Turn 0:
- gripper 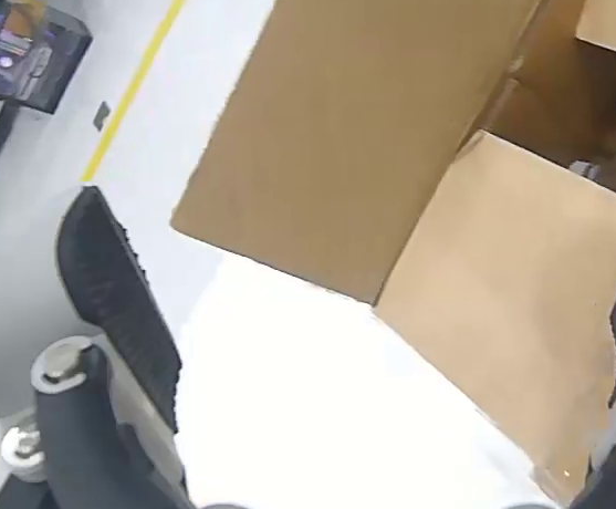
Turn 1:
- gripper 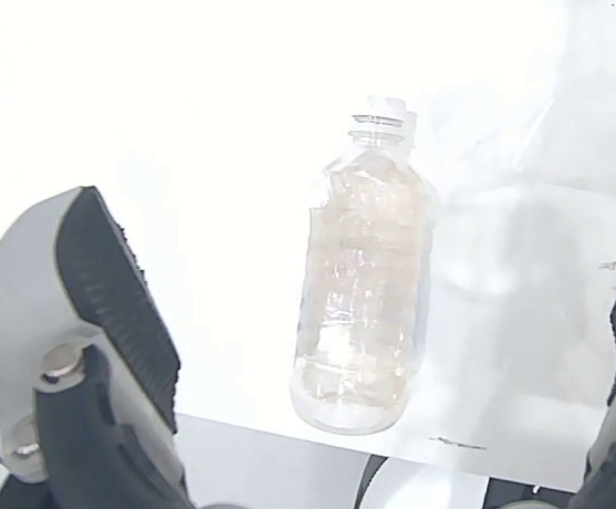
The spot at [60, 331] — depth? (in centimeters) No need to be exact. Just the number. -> 9
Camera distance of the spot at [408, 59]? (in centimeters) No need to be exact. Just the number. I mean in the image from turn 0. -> 25
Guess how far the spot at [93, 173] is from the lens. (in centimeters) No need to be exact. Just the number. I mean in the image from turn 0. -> 239
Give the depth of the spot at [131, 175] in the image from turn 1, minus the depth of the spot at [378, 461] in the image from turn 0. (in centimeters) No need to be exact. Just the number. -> -13
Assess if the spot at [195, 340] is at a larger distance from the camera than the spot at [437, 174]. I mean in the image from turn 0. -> yep
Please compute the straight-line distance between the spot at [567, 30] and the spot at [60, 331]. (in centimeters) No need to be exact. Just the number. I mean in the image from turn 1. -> 31
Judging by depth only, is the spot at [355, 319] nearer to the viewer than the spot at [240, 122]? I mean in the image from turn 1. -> yep
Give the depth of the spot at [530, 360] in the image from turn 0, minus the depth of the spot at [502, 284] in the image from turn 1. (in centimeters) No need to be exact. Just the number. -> -9
